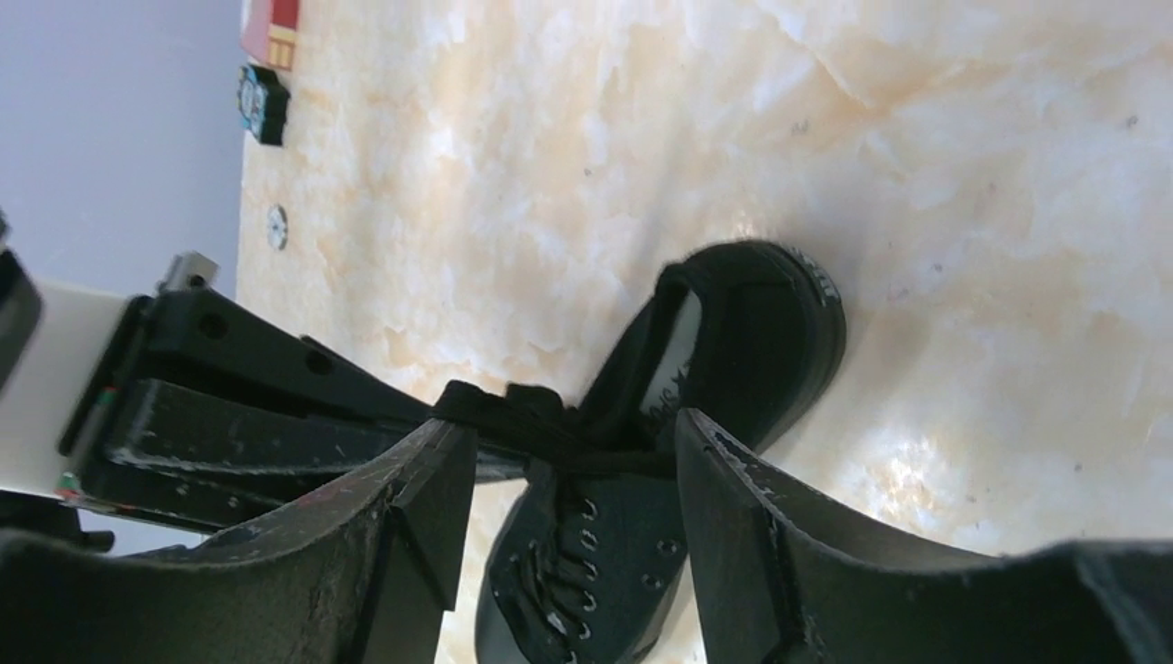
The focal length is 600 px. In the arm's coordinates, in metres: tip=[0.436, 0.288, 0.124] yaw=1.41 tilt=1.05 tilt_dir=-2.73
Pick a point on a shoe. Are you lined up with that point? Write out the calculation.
Shoe: at (726, 352)
Spot straight below the gripper: (681, 398)
Offset right in the image ≈ 0.013 m
Offset up in the image ≈ 0.014 m
Image right, in the arm's axes = (cos(yaw), sin(yaw)) = (cos(1.41), sin(1.41)) = (0.160, 0.987)
Image up, in the arm's axes = (-sin(yaw), cos(yaw)) = (-0.987, 0.160)
Move = offset right × image right + offset up × image up = 0.013 × (0.160, 0.987) + 0.014 × (-0.987, 0.160) = (-0.012, 0.015) m
Goal = tip + move = (0.436, 0.288) + (-0.012, 0.015) = (0.424, 0.303) m
Length of the move = √((-0.012)² + 0.015²) = 0.019 m
Lined up (within 0.02 m)? 0.019 < 0.02, so yes
